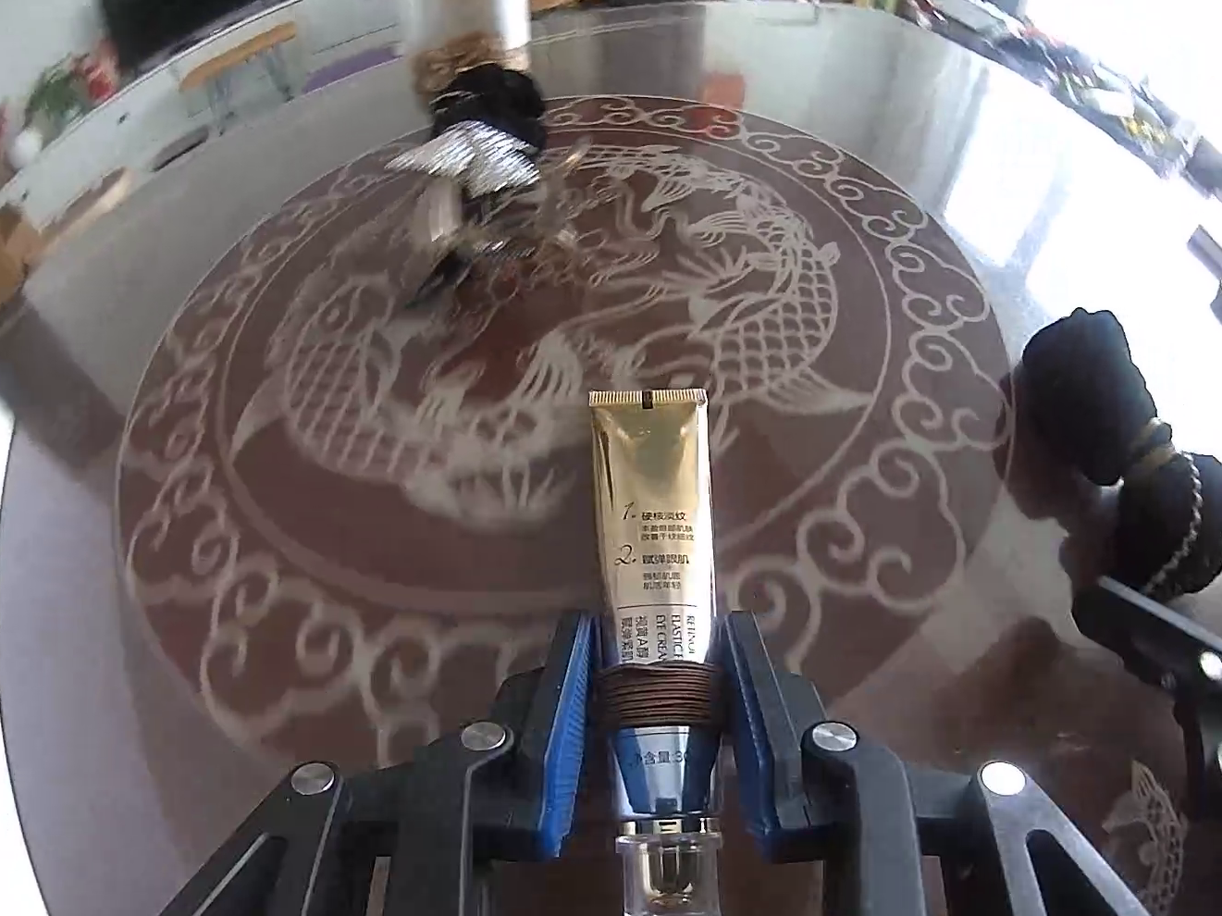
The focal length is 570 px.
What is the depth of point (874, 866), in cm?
5.1
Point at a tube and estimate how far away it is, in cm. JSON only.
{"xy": [652, 466], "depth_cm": 12.1}
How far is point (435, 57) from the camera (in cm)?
27.2
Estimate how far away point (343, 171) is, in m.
0.250
